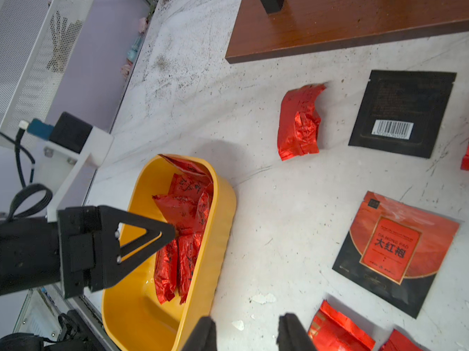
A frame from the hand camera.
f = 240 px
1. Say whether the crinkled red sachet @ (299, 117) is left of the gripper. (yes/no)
no
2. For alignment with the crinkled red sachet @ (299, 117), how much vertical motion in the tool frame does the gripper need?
up 1.5 inches
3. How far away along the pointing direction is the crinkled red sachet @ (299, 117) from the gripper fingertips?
8.9 inches
